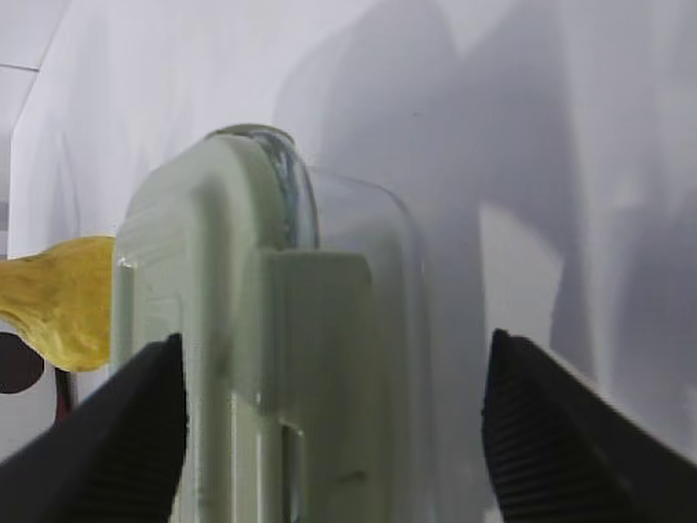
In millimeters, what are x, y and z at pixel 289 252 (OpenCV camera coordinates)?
(-12, -2, 138)

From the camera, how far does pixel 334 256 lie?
144 mm

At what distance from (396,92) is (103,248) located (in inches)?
8.83

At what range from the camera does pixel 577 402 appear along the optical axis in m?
0.09

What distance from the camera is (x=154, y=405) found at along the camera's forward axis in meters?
0.10

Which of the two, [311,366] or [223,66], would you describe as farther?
[223,66]

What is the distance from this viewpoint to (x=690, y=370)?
11.9 cm

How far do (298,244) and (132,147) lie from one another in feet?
1.04

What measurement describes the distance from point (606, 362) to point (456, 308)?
1.76 inches

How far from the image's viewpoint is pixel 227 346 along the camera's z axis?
0.464 feet

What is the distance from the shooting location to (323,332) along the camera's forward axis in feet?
0.46

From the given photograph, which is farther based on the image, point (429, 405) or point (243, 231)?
point (429, 405)

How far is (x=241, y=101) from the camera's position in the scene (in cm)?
28.6

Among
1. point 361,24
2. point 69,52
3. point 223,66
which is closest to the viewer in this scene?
point 361,24

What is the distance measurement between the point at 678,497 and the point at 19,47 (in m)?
0.78

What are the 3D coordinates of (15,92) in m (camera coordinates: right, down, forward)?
(-0.405, -0.206, 0.817)

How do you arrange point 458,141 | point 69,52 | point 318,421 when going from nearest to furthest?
point 318,421
point 458,141
point 69,52

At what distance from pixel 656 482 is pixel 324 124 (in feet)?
0.57

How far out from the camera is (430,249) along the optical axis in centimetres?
18.0

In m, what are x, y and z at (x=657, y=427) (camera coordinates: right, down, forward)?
(0.056, 0.030, 0.125)

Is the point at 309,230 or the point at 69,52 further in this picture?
the point at 69,52

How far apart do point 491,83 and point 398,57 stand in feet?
0.13

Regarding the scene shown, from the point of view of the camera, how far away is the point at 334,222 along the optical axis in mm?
219
